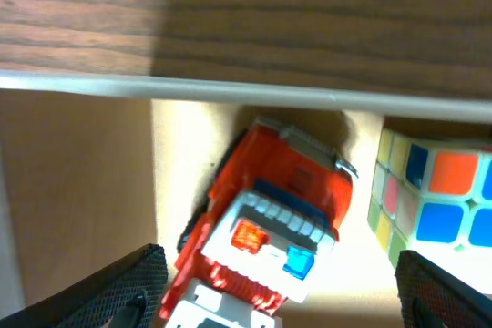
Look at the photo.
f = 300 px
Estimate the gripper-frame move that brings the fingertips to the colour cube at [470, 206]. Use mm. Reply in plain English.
69 mm right, 13 mm up and 18 mm forward from the fingertips.
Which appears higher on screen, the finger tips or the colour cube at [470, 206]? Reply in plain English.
In the photo, the colour cube at [470, 206] appears higher than the finger tips.
